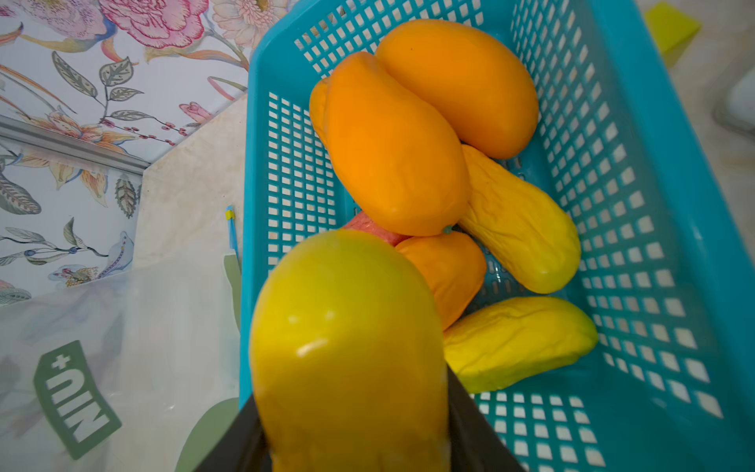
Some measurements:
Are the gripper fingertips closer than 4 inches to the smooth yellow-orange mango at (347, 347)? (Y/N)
Y.
